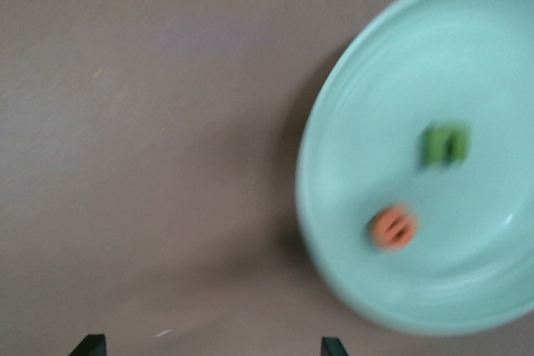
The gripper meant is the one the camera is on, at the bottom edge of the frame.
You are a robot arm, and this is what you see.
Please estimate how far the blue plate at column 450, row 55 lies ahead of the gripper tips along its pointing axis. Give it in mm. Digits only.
50

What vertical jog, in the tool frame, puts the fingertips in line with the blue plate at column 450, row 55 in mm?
up 141

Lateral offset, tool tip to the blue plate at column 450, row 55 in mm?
right 127

